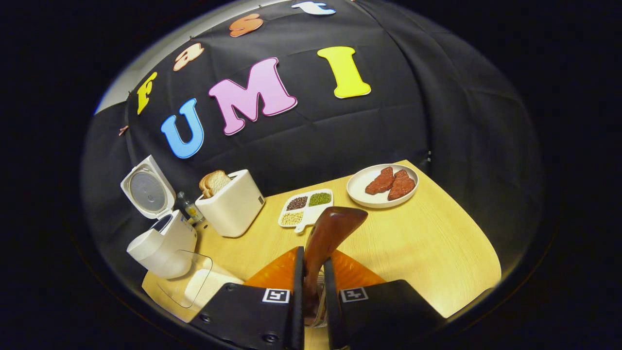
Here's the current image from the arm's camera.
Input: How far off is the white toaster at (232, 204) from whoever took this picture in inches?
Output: Roughly 16.0 in.
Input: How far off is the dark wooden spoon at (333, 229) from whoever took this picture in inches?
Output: Roughly 3.3 in.
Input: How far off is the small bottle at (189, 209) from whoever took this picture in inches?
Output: Roughly 21.9 in.
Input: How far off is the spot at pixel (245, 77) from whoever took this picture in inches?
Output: Roughly 19.3 in.
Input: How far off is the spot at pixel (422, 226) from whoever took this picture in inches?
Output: Roughly 8.8 in.
